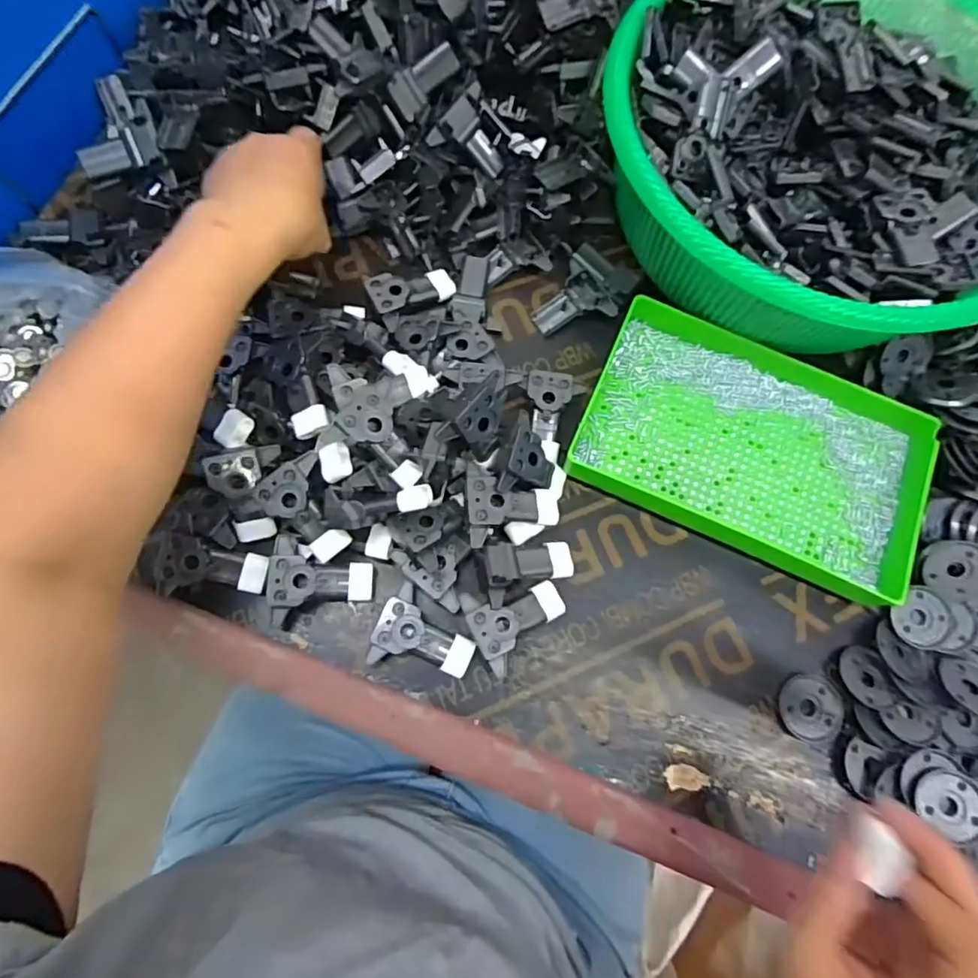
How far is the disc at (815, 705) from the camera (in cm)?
39.2
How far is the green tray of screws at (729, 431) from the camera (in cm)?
42.5
